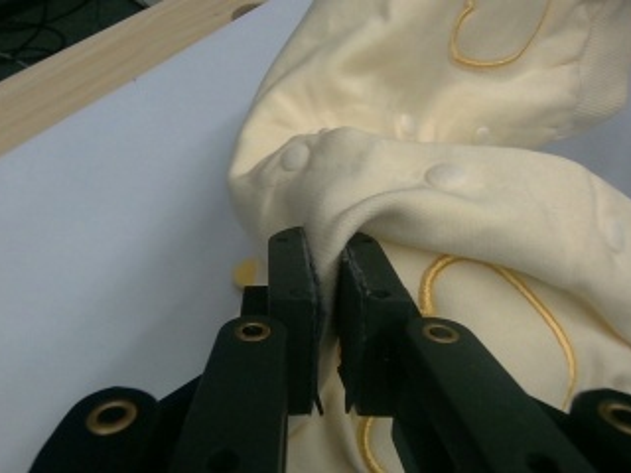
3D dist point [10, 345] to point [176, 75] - 21.0 centimeters
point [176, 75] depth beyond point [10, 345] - 11.4 centimeters
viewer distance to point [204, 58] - 32.2 centimeters
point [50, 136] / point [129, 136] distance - 5.1 centimeters
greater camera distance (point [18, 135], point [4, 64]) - point [4, 64]
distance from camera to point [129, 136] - 27.1 centimeters
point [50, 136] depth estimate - 26.5 centimeters
